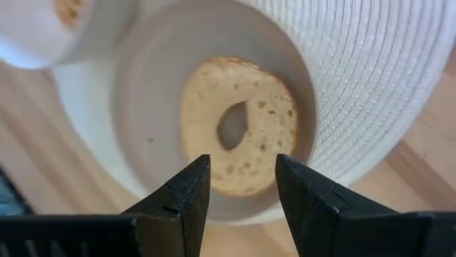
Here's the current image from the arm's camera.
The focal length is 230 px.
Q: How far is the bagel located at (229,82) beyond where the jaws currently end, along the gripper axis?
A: 85 mm along the approach axis.
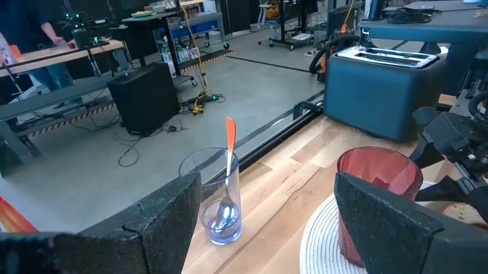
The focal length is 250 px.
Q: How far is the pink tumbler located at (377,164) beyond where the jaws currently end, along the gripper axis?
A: 197 mm along the approach axis.
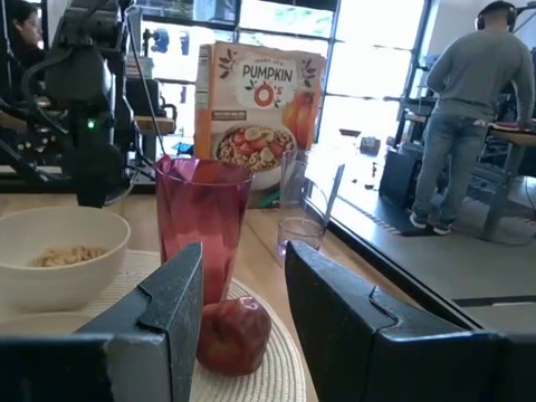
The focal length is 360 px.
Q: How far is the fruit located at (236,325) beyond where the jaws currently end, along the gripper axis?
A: 97 mm along the approach axis.
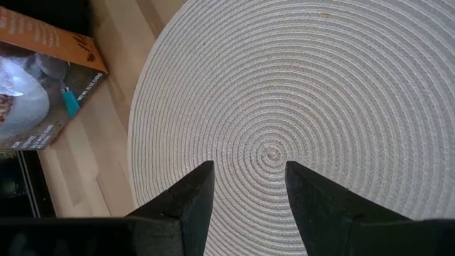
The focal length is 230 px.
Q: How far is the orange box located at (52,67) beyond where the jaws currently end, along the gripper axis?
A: 169 mm along the approach axis.
